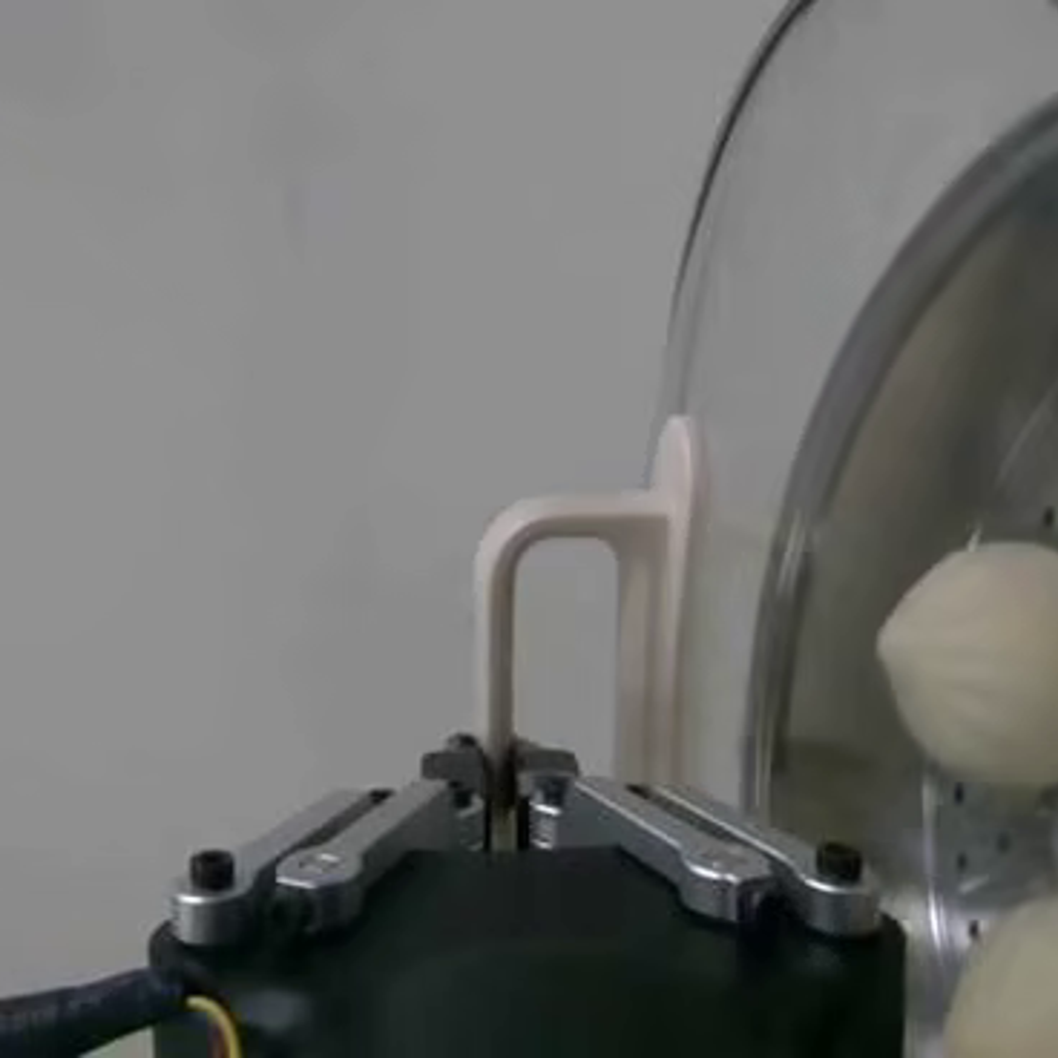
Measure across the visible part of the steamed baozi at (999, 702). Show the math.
Real size ≈ 7.5 cm
Edge pixels: (999, 544), (999, 789)
Size in the image = 789 - 544 = 245 px
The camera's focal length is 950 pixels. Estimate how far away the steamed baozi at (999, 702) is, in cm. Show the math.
Depth = focal length * real size / size in the image = 950 * 7.5 / 245 = 29.1 cm
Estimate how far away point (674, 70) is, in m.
0.51
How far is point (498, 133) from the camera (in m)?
0.51
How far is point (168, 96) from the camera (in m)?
0.51
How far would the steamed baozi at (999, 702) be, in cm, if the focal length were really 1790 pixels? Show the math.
Depth = focal length * real size / size in the image = 1790 * 7.5 / 245 = 54.8 cm
